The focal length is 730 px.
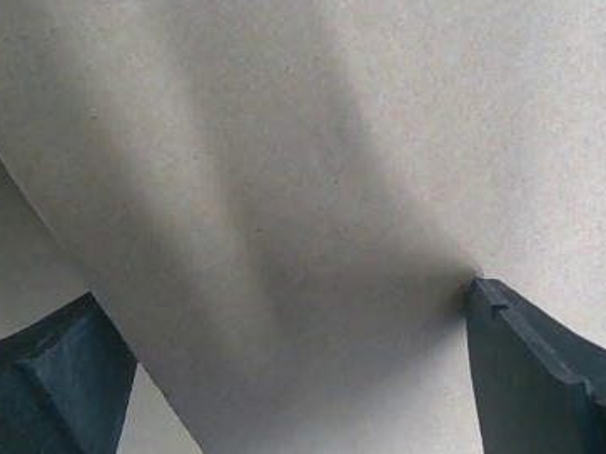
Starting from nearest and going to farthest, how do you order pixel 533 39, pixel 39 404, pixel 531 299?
pixel 39 404, pixel 533 39, pixel 531 299

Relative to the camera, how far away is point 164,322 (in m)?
0.12

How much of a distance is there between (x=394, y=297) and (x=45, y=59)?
2.92 inches

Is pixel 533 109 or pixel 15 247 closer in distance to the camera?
pixel 533 109

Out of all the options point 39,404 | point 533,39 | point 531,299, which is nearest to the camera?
point 39,404

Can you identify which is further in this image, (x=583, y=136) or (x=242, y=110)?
(x=583, y=136)

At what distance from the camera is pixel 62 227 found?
0.354ft

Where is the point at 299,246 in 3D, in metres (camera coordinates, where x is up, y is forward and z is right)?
(-0.003, 0.124, 0.000)

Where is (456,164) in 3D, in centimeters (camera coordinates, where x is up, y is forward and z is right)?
(1.1, 12.9, 2.8)

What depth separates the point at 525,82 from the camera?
0.13 meters

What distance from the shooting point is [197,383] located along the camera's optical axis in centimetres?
12.9

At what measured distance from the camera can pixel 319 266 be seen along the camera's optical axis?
128 millimetres

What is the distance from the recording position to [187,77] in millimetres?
105

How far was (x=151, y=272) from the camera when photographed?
11.7cm

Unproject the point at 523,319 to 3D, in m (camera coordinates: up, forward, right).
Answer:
(-0.015, 0.114, 0.035)

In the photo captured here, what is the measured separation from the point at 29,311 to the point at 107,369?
0.171ft

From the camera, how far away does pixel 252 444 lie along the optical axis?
140mm

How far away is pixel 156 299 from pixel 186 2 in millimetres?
47

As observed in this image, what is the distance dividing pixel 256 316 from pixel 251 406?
1.9 cm

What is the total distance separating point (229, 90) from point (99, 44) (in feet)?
0.07

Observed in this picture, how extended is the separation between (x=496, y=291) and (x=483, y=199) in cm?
1.7

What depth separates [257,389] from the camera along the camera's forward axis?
134 millimetres

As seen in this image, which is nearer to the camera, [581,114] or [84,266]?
[84,266]
